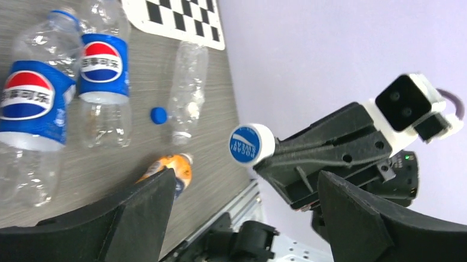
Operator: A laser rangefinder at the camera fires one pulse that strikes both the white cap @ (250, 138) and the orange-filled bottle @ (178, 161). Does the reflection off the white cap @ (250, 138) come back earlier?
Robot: yes
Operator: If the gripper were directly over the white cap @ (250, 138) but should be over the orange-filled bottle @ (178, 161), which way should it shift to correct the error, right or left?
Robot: left
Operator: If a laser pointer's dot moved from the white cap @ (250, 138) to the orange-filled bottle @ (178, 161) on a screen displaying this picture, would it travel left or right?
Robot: left
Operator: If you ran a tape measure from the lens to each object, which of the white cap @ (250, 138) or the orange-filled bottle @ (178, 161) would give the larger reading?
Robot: the orange-filled bottle
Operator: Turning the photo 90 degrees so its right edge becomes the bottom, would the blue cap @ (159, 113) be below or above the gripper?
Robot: above
